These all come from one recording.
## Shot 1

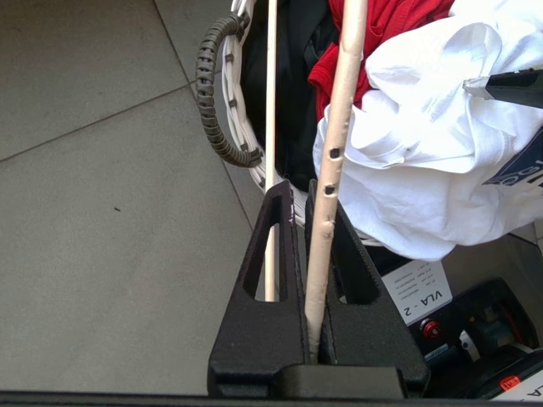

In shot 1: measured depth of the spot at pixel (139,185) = 64.5 centimeters
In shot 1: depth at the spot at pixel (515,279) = 55.2 centimeters
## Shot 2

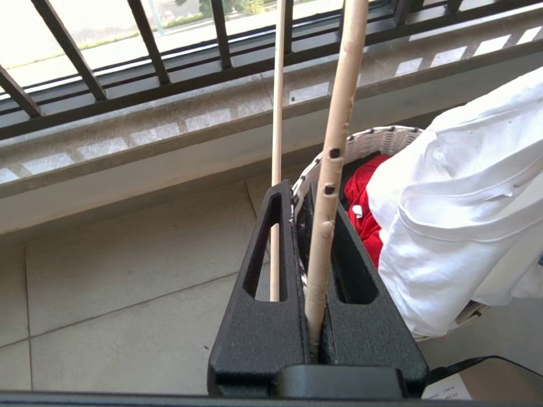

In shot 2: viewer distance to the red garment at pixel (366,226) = 58.0 centimeters
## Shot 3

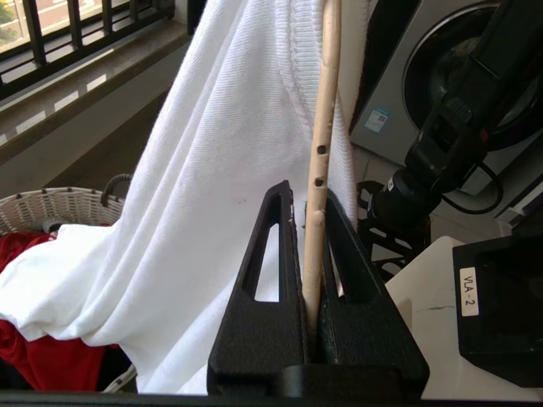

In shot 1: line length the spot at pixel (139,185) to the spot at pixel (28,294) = 27.4 centimeters
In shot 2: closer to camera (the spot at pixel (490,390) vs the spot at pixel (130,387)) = the spot at pixel (490,390)
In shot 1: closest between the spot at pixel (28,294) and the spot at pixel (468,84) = the spot at pixel (468,84)
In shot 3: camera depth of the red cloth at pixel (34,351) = 45.6 centimeters
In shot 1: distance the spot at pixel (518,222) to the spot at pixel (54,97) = 66.2 centimeters
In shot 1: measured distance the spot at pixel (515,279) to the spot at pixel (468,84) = 42.1 centimeters
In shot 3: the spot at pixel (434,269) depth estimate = 29.1 centimeters
